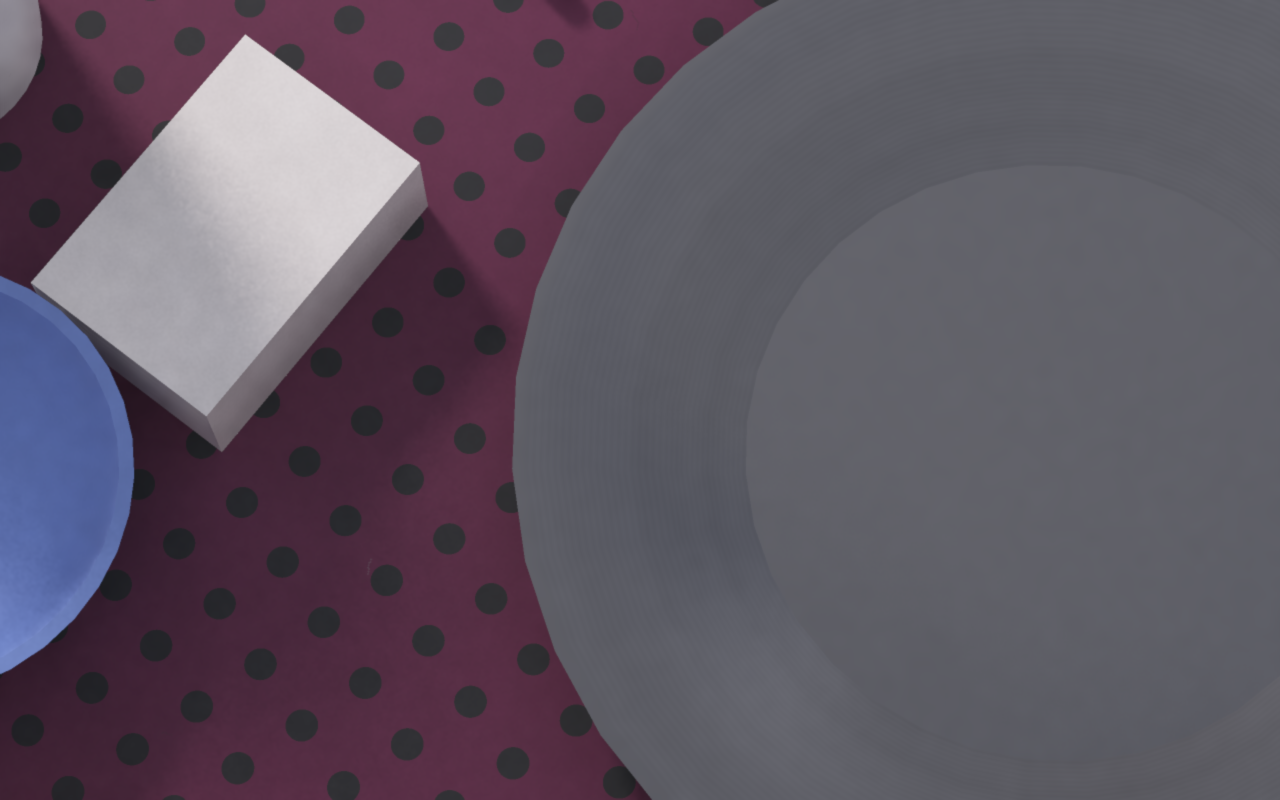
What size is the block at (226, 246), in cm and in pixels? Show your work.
Real span ≈ 7.1 cm
Edge pixels: (120, 374), (343, 108)
Span in the image = √((343 − 120)² + (374 − 108)²) = 347 px
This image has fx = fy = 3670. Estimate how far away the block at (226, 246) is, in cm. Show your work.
Distance = focal length × real span ÷ span in the image = 3670 × 7.1 ÷ 347 = 75.1 cm
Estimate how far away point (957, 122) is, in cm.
77.1
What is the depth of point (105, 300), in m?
0.743
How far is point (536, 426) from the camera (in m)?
0.743
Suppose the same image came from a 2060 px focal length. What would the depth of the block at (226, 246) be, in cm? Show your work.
Distance = focal length × real span ÷ span in the image = 2060 × 7.1 ÷ 347 = 42.1 cm
